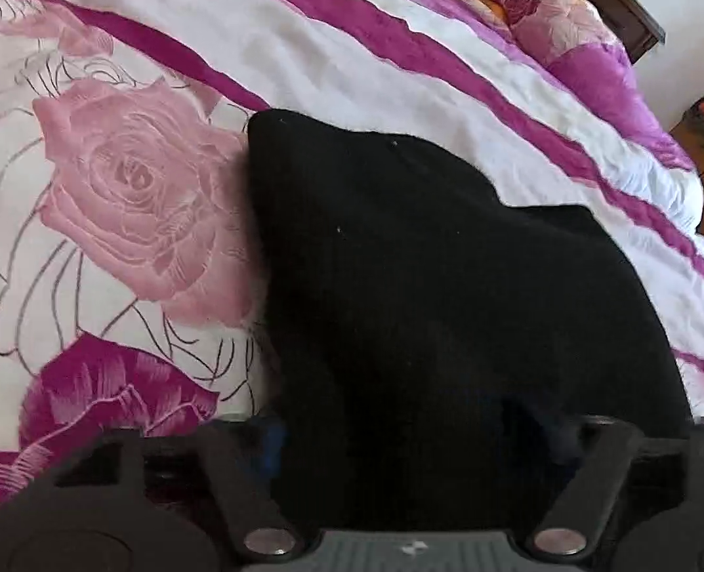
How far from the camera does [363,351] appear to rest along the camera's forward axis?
0.14 m

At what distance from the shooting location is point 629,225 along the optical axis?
0.45 metres

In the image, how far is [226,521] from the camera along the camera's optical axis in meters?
0.07

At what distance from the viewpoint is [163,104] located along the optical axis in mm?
194

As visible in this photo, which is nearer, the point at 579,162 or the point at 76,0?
the point at 76,0

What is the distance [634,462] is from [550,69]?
1111 millimetres

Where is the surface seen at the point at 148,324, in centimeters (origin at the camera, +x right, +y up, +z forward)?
(-5.8, -1.1, 13.0)

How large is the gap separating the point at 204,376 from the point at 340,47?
287 mm

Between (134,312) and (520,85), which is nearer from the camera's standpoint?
(134,312)

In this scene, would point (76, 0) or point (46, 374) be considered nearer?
point (46, 374)

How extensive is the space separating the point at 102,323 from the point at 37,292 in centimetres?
2.1

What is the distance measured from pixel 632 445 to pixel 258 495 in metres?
0.07

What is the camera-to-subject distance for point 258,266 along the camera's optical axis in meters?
0.17

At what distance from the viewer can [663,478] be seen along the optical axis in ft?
0.24

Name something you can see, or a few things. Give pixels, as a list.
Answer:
- black garment [418,264]

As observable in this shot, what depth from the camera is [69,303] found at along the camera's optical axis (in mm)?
117

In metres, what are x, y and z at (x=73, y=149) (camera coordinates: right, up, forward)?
(-0.098, 0.046, 0.147)

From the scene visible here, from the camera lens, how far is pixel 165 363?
12.6 cm
